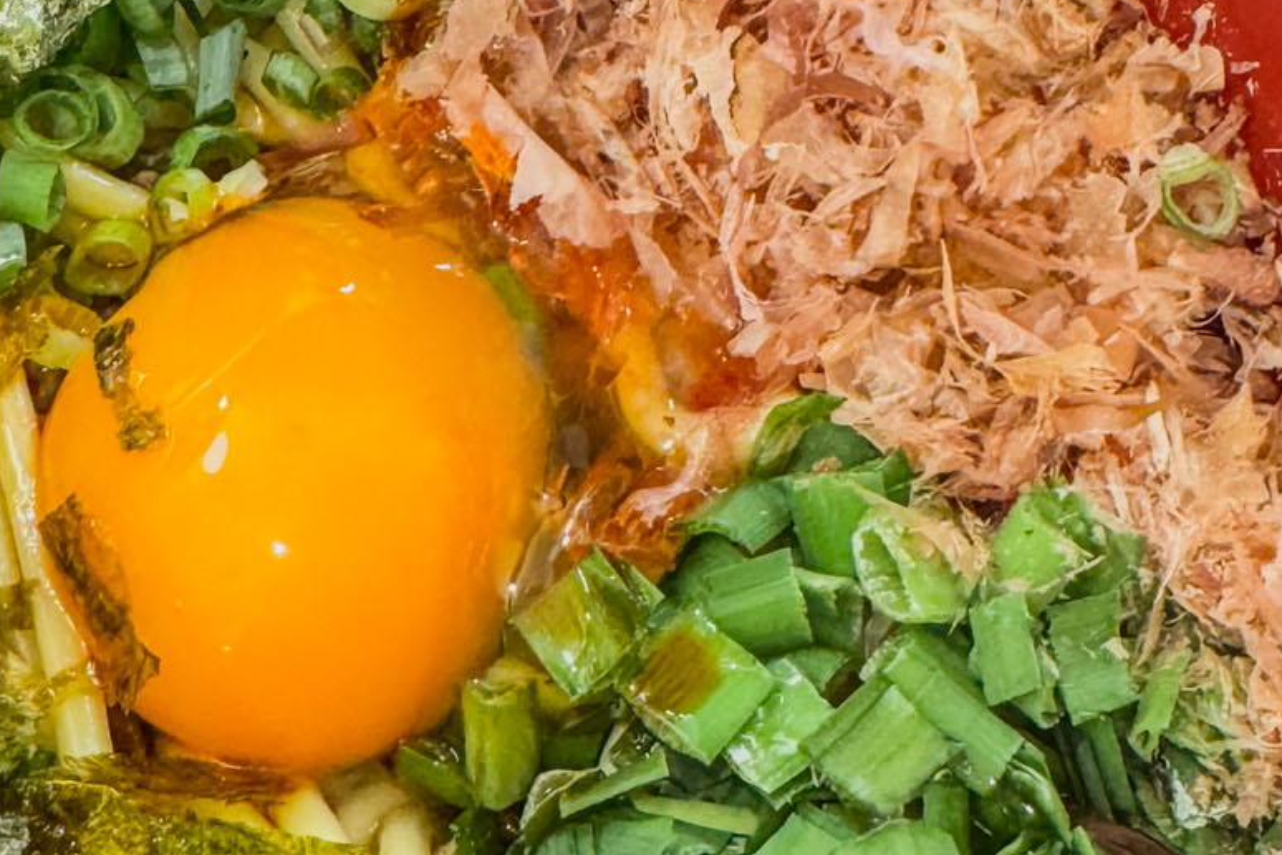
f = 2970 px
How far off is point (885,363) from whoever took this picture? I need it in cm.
20 centimeters
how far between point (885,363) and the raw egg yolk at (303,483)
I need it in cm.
4 centimeters
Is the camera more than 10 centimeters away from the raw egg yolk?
yes
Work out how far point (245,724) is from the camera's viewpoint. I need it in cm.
20 centimeters
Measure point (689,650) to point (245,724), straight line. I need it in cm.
3 centimeters
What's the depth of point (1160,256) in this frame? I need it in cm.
20 centimeters
